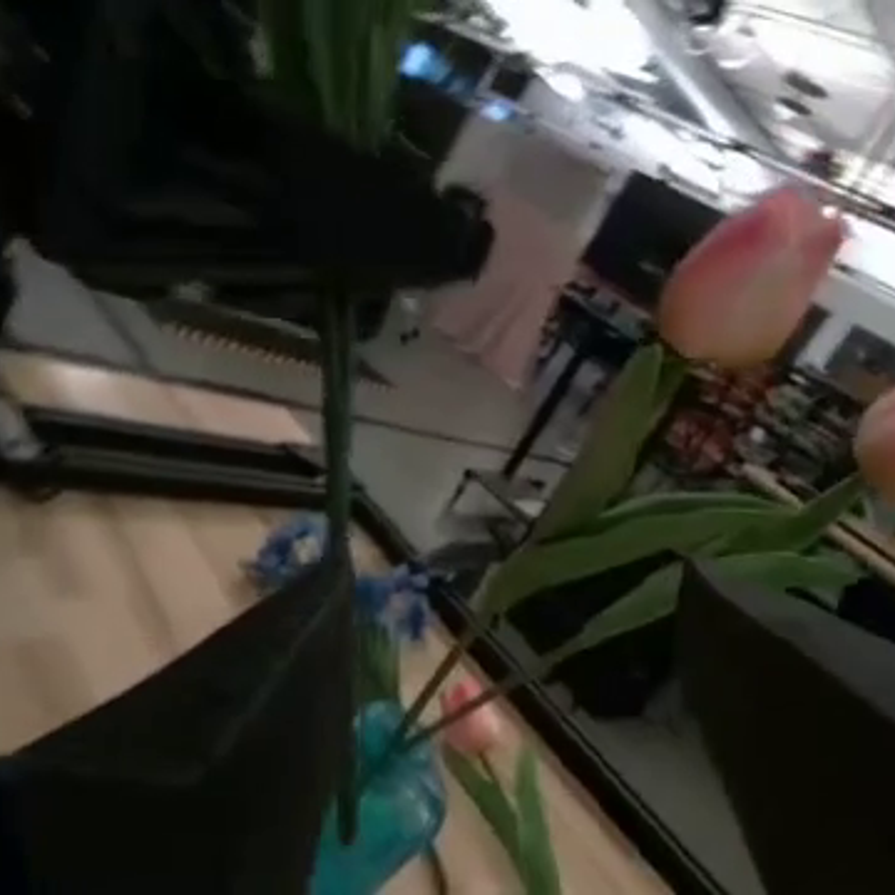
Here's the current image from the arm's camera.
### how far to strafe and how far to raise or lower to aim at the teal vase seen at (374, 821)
left 4.0cm, then down 19.0cm

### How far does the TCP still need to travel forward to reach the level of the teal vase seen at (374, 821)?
14.8cm

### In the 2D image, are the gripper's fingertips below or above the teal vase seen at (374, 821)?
above

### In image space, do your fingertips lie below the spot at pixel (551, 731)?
no

